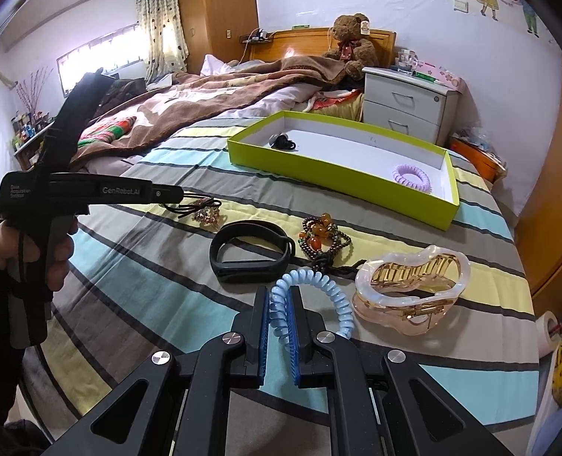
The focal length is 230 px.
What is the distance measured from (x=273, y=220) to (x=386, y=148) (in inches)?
8.95

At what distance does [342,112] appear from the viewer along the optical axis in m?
0.93

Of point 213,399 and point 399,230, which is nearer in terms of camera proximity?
point 213,399

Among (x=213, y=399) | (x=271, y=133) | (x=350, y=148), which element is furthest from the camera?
(x=271, y=133)

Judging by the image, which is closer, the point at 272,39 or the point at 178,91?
the point at 178,91

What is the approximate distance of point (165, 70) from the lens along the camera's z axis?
6.379 feet

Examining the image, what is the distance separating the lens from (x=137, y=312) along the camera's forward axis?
145 mm

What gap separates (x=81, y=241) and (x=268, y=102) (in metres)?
0.69

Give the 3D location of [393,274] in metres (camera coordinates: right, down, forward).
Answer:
(0.079, 0.031, 0.143)

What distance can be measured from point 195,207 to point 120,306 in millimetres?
126

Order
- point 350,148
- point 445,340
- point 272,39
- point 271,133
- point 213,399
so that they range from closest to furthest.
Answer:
1. point 213,399
2. point 445,340
3. point 350,148
4. point 271,133
5. point 272,39

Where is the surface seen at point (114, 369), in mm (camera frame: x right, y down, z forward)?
(-121, 102, 109)

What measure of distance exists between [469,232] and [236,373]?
25.7 cm

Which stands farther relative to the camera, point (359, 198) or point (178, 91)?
point (178, 91)

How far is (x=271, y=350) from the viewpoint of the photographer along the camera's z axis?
12.8 cm

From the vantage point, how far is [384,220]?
205 millimetres

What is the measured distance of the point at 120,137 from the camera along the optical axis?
2.189 ft

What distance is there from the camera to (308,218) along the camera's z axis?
0.20 m

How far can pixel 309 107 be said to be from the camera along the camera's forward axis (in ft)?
2.78

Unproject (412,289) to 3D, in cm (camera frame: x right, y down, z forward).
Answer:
(9.9, 4.5, 14.7)

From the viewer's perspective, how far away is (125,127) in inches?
26.93

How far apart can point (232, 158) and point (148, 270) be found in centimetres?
17.9

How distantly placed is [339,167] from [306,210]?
55 mm
